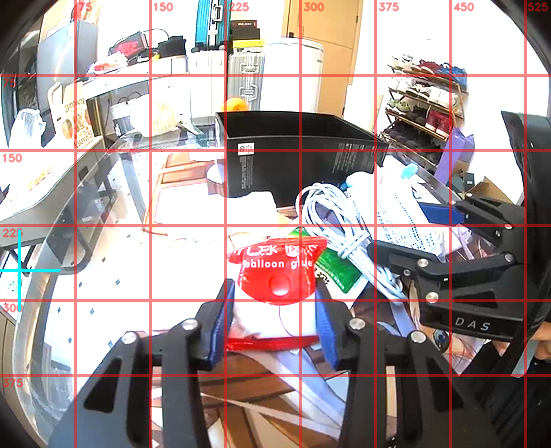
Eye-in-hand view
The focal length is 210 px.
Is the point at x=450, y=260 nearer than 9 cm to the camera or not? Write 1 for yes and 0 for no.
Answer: 0
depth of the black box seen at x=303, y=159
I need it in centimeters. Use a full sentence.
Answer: The camera sees the black box seen at x=303, y=159 at a depth of 18.1 cm.
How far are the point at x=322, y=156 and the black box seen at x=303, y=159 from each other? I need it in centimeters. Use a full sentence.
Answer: The straight-line distance between the point at x=322, y=156 and the black box seen at x=303, y=159 is 2.0 cm.
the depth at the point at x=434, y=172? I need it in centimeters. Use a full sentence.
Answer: From the lens, the point at x=434, y=172 is about 118.4 cm away.
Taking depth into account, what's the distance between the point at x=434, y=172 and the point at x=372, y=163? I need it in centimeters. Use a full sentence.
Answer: Taking depth into account, the point at x=434, y=172 and the point at x=372, y=163 are 148.1 cm apart.
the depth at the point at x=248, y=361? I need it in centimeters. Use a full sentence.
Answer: From the lens, the point at x=248, y=361 is about 10.2 cm away.
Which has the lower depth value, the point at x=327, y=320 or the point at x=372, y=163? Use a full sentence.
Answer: In the depth comparison of the point at x=327, y=320 and the point at x=372, y=163, the closer one is the point at x=327, y=320.
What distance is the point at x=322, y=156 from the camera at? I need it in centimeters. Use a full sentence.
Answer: The photo places the point at x=322, y=156 at a depth of 18.5 cm.
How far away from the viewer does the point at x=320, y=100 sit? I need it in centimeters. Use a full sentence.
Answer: As far as I can tell, the point at x=320, y=100 is 211.0 cm from the camera.
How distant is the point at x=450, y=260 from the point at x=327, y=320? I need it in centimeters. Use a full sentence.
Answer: The Euclidean distance from the point at x=327, y=320 to the point at x=450, y=260 measures 19.6 cm.
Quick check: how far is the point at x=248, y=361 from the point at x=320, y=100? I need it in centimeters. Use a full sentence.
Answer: A string stretched from the point at x=248, y=361 to the point at x=320, y=100 would measure 262.1 cm.
